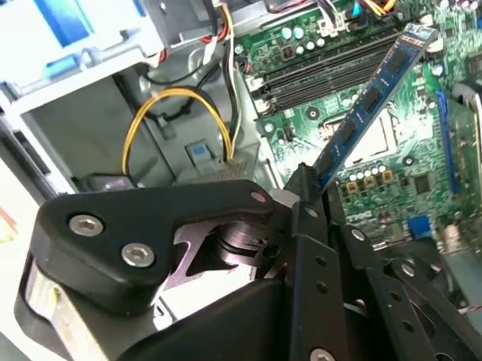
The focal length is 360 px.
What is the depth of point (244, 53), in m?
0.303
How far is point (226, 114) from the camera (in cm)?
33.5
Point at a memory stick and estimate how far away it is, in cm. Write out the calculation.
Location: (416, 38)
Endpoints: (317, 174), (425, 26)
Size in the image = √((425 − 317)² + (174 − 26)²) = 183 px
True size ≈ 7.2 cm
Depth = focal length × true size ÷ size in the image = 360 × 7.2 ÷ 183 = 14.2 cm
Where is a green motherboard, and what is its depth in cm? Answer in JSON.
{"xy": [417, 165], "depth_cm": 35.1}
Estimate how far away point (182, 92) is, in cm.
28.3
